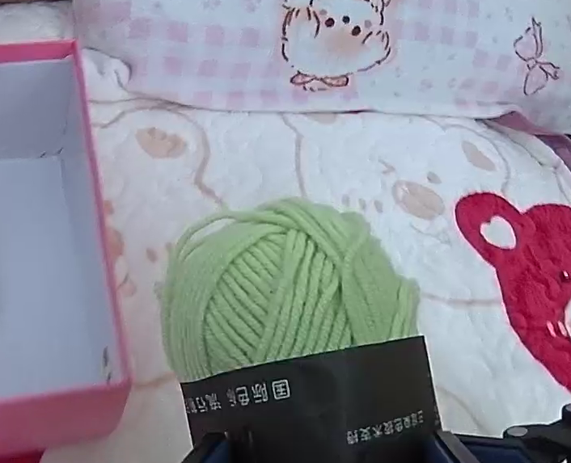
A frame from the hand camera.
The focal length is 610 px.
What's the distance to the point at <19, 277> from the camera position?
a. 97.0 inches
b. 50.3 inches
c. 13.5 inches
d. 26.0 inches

c. 13.5 inches

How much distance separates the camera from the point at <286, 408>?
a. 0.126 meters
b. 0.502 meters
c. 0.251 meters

a. 0.126 meters

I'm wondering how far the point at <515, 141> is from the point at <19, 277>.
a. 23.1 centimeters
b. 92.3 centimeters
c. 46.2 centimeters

c. 46.2 centimeters

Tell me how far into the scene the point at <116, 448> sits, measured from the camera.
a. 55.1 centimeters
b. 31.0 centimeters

b. 31.0 centimeters

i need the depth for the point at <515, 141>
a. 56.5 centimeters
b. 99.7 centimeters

a. 56.5 centimeters

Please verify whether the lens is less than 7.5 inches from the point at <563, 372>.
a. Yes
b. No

b. No

